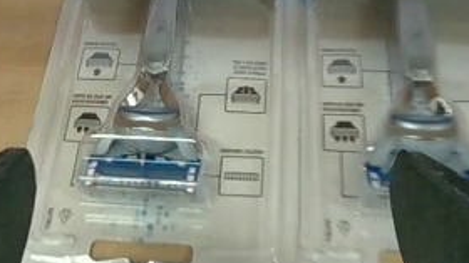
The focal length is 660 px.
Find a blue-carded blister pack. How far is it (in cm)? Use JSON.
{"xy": [166, 175], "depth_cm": 23.7}
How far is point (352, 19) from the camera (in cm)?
28.0
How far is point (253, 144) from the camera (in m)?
0.251
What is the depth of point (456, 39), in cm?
27.3
